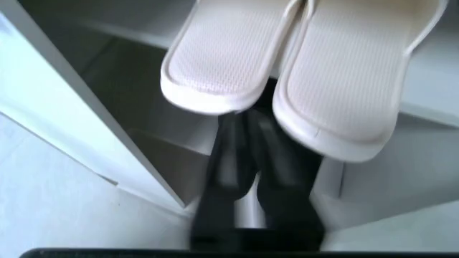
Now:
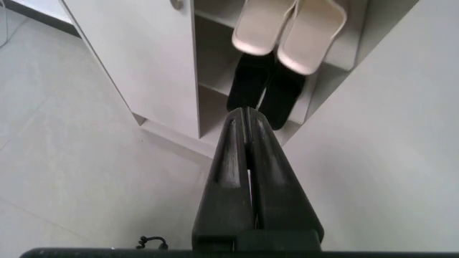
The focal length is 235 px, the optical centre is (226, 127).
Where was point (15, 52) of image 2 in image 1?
out of view
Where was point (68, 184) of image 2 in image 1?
out of view
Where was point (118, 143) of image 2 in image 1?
[88, 211]
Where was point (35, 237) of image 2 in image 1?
out of view
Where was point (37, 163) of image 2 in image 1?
out of view
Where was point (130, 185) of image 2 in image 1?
out of view
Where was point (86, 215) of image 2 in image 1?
out of view
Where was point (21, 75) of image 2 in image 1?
out of view
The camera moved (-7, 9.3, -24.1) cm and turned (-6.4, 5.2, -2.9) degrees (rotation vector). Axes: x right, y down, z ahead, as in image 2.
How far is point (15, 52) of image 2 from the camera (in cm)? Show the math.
In image 1: out of view, so can't triangulate
Estimated depth ~ 111.8 cm
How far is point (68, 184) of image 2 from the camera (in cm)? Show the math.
In image 1: out of view, so can't triangulate
Estimated depth ~ 90.1 cm
